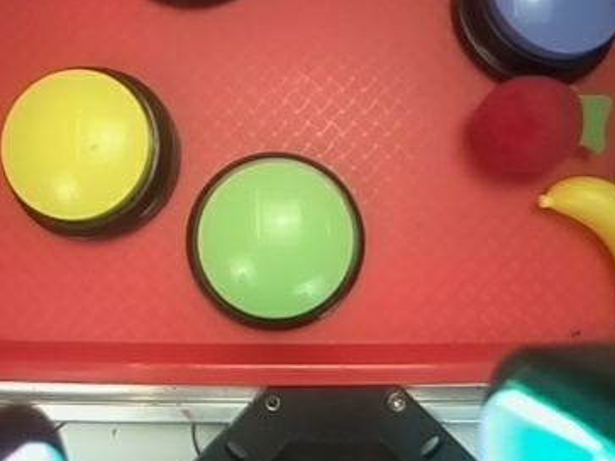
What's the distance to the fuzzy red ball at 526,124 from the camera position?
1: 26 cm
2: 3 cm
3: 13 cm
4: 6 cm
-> 1: 26 cm
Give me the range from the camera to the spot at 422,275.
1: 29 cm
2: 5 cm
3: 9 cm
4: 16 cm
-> 1: 29 cm
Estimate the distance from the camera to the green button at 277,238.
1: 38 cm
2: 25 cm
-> 2: 25 cm
